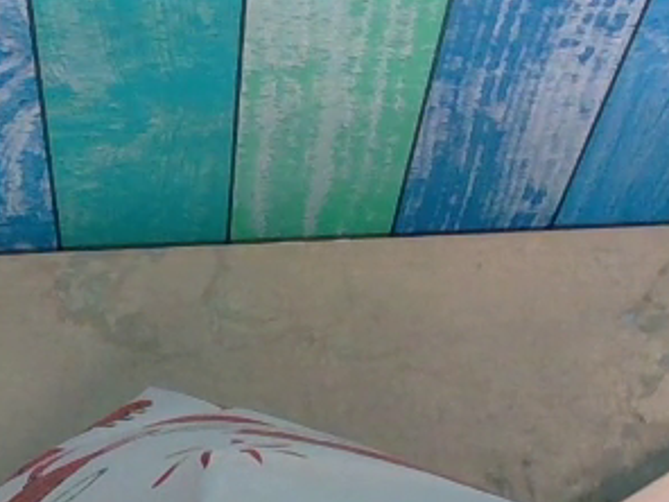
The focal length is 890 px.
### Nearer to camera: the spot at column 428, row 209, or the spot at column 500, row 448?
The spot at column 500, row 448.

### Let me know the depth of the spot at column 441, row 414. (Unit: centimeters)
42.6 centimetres.

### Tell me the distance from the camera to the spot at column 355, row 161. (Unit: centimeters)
47.8 centimetres.

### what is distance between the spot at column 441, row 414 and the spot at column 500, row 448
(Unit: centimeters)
3.0 centimetres.

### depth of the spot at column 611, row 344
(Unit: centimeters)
46.8 centimetres.

